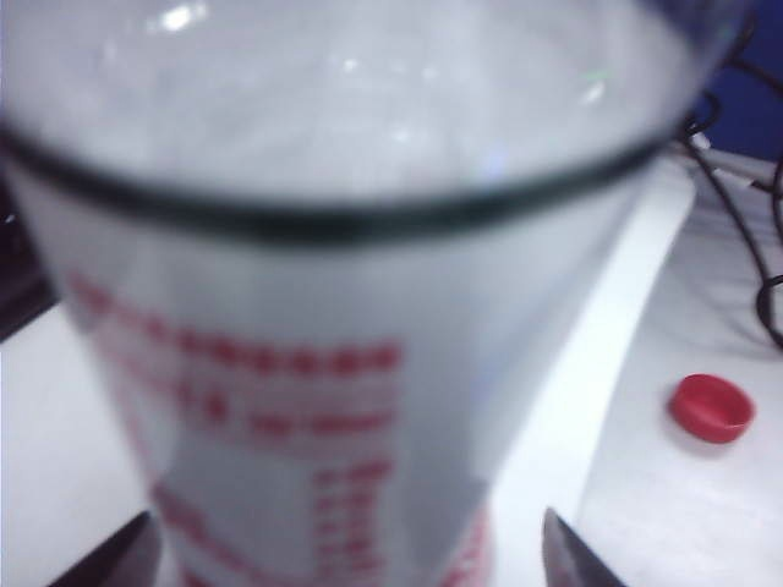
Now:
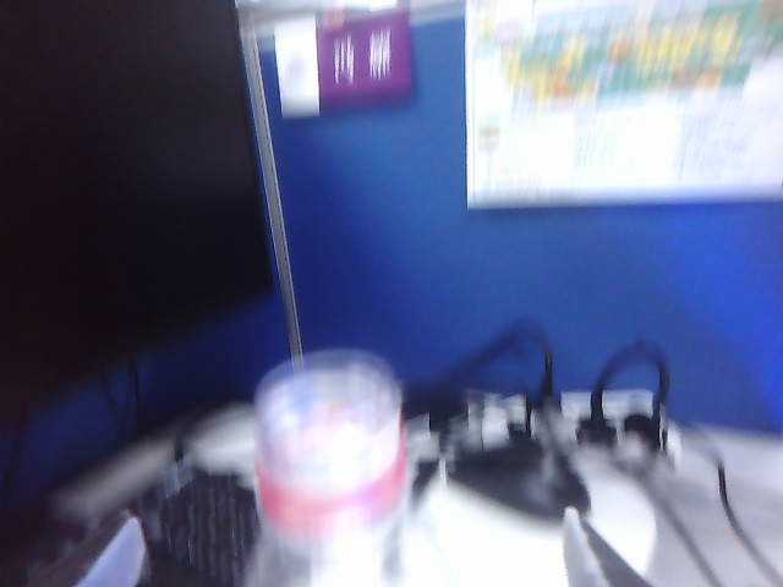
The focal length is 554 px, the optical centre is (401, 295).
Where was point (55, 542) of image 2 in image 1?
out of view
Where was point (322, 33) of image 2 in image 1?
out of view
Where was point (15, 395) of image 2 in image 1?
out of view
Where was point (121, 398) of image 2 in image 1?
out of view
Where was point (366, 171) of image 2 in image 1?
out of view
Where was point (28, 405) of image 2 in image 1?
out of view
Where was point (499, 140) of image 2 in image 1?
out of view
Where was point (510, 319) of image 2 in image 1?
out of view
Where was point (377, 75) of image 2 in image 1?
out of view
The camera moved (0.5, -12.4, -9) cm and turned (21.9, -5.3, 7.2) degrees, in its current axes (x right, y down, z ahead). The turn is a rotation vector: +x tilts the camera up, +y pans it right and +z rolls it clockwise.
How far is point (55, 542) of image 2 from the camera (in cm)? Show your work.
Match in image 1: out of view, so can't triangulate
Estimated depth ≈ 36.3 cm
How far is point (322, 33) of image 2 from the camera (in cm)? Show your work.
Match in image 1: out of view, so can't triangulate
Estimated depth ≈ 61.3 cm
